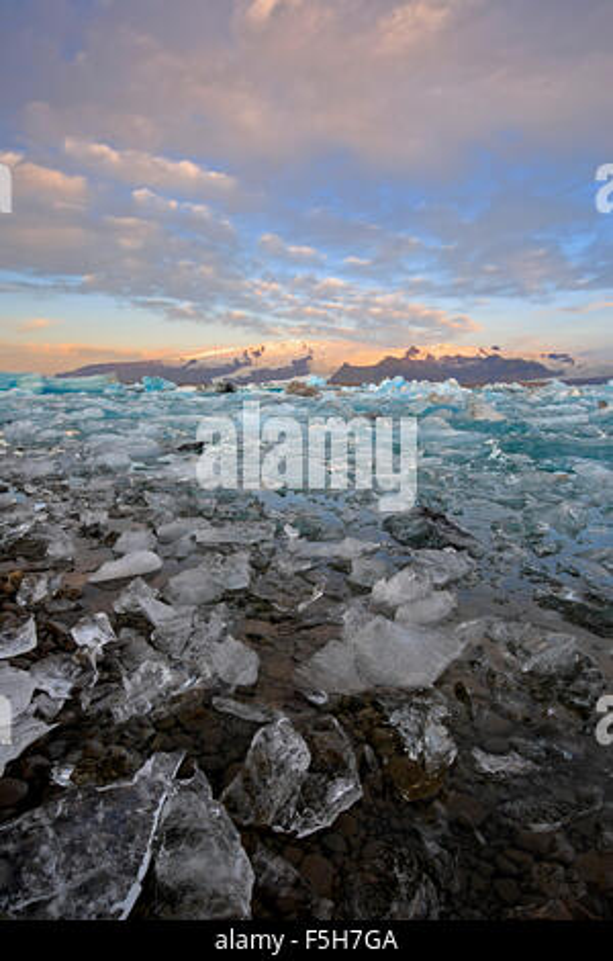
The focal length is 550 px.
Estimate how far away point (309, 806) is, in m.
1.06
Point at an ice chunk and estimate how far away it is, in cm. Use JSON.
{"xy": [383, 657], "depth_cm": 145.1}
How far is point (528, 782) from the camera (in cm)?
110.6
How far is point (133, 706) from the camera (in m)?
1.27
